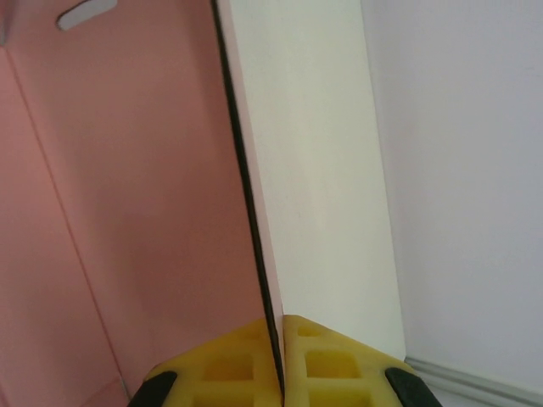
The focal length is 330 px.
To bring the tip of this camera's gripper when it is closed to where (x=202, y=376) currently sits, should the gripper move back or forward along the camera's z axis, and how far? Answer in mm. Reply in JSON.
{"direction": "back", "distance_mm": 29}

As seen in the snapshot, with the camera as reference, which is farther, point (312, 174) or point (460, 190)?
point (460, 190)

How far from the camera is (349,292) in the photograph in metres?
0.368

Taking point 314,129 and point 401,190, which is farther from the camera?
point 401,190

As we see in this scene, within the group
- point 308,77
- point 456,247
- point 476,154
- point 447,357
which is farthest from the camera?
point 447,357

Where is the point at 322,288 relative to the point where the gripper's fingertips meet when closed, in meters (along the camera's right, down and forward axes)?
(0.046, 0.046, 0.224)

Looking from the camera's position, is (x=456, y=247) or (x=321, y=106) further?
(x=456, y=247)

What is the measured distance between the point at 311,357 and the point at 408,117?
406 millimetres

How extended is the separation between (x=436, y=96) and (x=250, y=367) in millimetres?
407

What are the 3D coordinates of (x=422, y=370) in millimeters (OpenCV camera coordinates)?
(254, 285, 558)

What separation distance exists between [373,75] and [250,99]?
0.251 meters

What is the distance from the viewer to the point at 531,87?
338mm

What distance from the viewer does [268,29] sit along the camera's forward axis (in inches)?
9.49

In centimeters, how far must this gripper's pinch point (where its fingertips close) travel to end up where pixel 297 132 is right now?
20.6

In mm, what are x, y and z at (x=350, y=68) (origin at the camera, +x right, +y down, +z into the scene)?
(83, -144, 353)

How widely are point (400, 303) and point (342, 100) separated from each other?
364 millimetres

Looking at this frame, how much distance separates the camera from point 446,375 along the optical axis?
540mm

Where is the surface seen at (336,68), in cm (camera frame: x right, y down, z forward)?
(6.2, -13.4, 32.8)

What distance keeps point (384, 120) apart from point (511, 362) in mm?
396

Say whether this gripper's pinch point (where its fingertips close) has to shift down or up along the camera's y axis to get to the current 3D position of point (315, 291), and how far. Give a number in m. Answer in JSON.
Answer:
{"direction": "down", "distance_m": 0.046}

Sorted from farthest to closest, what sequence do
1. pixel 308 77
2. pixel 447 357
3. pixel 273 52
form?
pixel 447 357 → pixel 308 77 → pixel 273 52

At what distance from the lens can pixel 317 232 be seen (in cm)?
30.7

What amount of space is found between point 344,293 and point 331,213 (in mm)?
96

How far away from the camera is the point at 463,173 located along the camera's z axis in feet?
1.336

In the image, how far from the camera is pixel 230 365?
0.073 m

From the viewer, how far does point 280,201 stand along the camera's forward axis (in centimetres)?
25.9

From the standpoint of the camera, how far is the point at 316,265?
30.8cm
